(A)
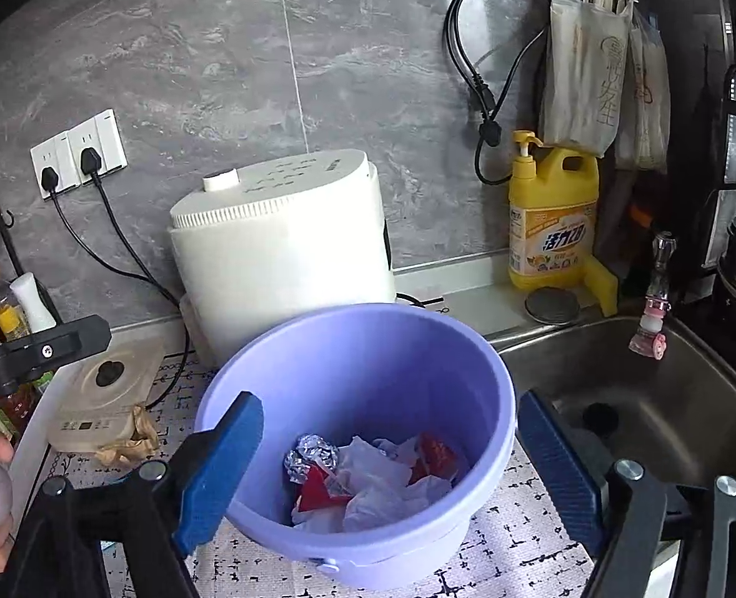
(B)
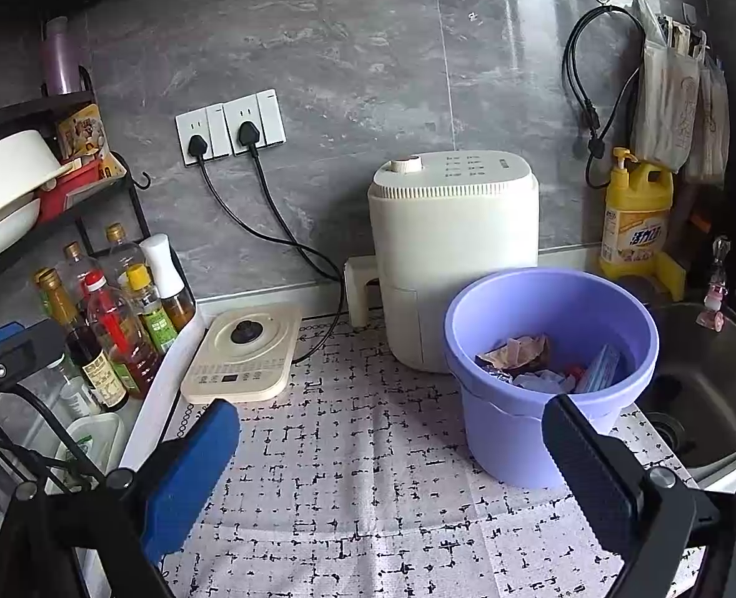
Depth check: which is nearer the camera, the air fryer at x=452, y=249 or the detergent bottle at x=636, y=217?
The air fryer.
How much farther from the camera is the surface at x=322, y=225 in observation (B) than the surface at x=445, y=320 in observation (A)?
14.2 in.
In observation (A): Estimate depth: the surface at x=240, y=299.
About 12.5 in.
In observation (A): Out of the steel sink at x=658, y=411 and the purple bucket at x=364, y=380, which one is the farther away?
The steel sink.
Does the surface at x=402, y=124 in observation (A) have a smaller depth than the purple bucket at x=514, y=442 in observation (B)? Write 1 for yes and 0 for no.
0
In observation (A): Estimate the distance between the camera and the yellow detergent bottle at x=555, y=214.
About 18.9 in.
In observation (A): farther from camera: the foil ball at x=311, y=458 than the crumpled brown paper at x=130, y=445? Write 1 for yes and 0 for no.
0
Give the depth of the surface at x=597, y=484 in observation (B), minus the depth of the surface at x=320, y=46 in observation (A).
-13.3 in.
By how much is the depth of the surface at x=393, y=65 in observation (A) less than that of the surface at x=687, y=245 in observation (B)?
5.4 in.
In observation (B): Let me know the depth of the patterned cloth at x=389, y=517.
About 13.4 in.
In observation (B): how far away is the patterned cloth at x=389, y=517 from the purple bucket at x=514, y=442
About 6.0 in.
